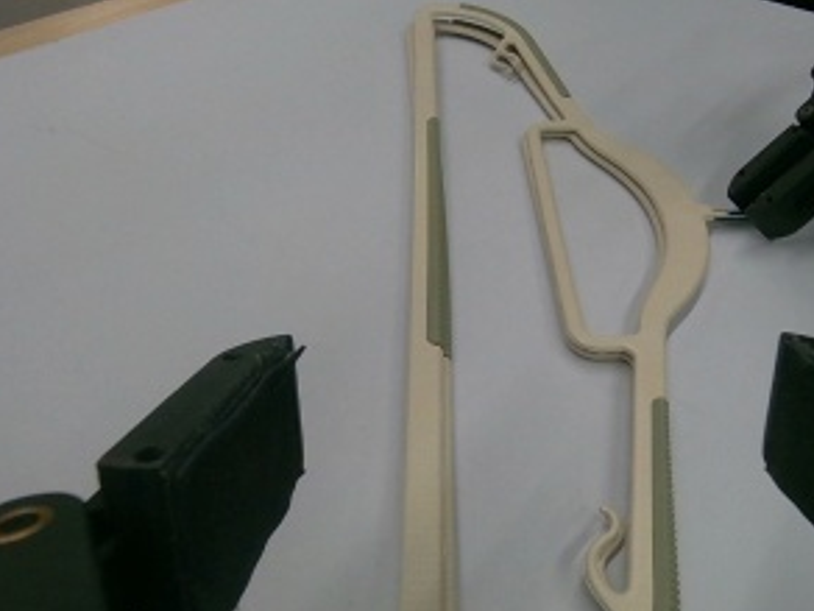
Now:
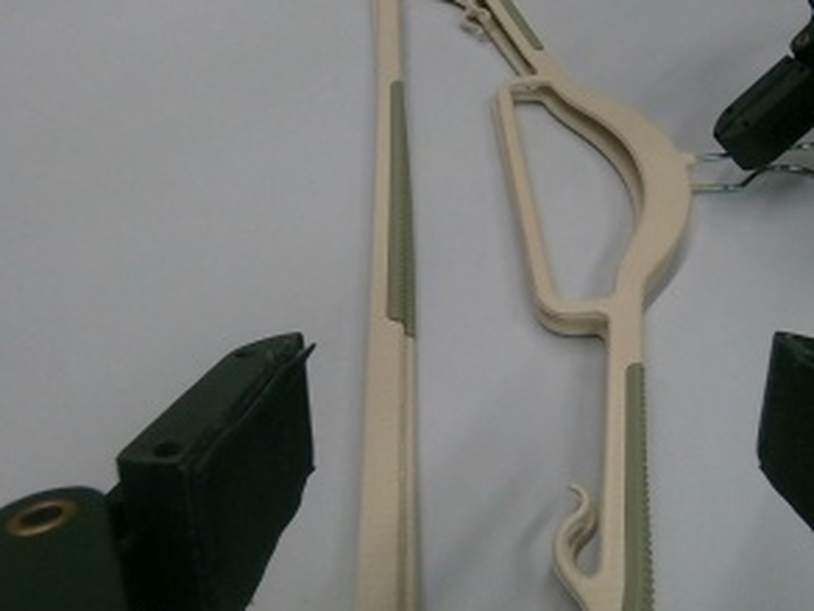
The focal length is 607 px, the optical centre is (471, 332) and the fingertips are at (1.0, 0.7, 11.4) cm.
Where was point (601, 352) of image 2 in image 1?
[628, 383]
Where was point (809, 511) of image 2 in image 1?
out of view
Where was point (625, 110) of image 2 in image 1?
[648, 161]
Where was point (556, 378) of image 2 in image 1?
[586, 404]
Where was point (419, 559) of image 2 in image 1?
[458, 569]
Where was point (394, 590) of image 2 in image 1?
[437, 596]
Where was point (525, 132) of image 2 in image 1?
[554, 169]
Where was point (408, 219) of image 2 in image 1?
[445, 247]
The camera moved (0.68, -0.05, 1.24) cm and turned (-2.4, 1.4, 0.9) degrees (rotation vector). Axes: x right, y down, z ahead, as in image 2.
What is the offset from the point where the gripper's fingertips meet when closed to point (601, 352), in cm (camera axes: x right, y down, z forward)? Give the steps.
In image 1: (628, 383)
Lens distortion: small
Corrected for the turn = (628, 383) rotated by (2.4, -1.4, -0.9) degrees = (612, 355)
Disparity in x = 612 - 601 = 11 px
Pixels from centre = 612 - 471 = 141 px
Depth = (focal length * move right - pixels from centre * move ahead) / disparity = (607 * 0.68 - 141 * 1.24) / 11 = (412.76 - 174.84) / 11 = 237.92 / 11 = 21.6 cm
Right of the camera = (x - centre x) * depth / focal length = (601 - 471) * 21.6 / 607 = 4.6 cm
Down from the camera = (y - centre y) * depth / focal length = (352 - 332) * 21.6 / 607 = 0.7 cm
Offset = (right, down, depth) - fingertips = (4.6, 0.7, 21.6) - (1.0, 0.7, 11.4) = (3.6, 0.0, 10.2) cm
If I closed now, would that point be between the fingertips? no
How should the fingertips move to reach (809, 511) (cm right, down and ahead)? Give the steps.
In image 1: out of view, so can't triangulate
Estimated depth ~ 8.4 cm
Right of the camera = (x - centre x) * depth / focal length = (809 - 471) * 8.4 / 607 = 4.7 cm
Down from the camera = (y - centre y) * depth / focal length = (511 - 332) * 8.4 / 607 = 2.5 cm
Offset = (right, down, depth) - fingertips = (4.7, 2.5, 8.4) - (1.0, 0.7, 11.4) = (3.7, 1.8, -3.0) cm
If I closed now, would that point be between the fingertips? maybe
